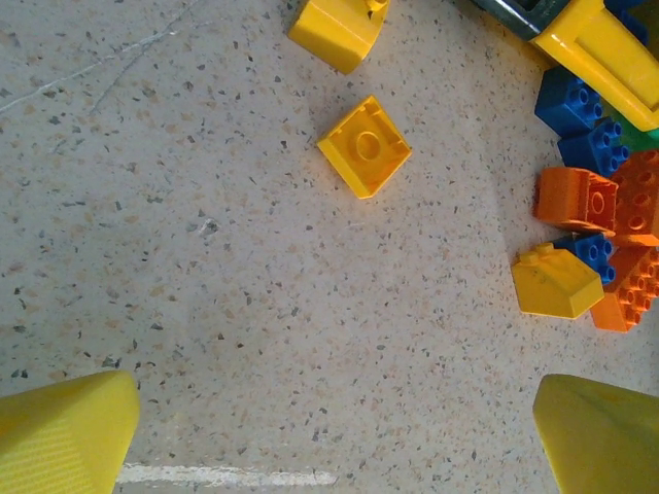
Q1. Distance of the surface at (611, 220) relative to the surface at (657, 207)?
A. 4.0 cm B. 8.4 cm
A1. A. 4.0 cm

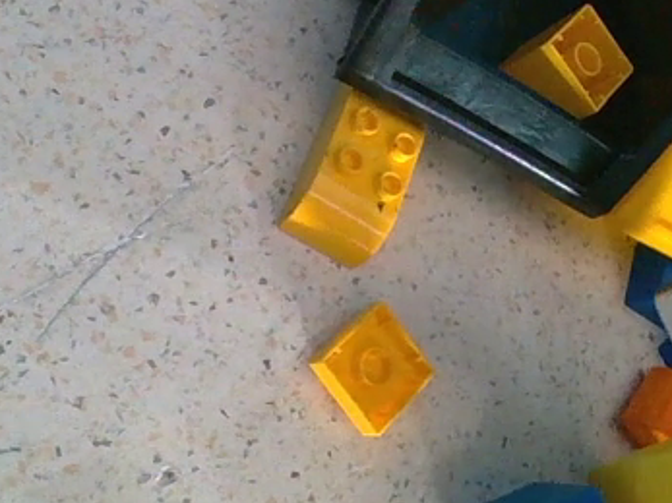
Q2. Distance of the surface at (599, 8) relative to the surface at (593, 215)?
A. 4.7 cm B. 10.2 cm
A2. B. 10.2 cm

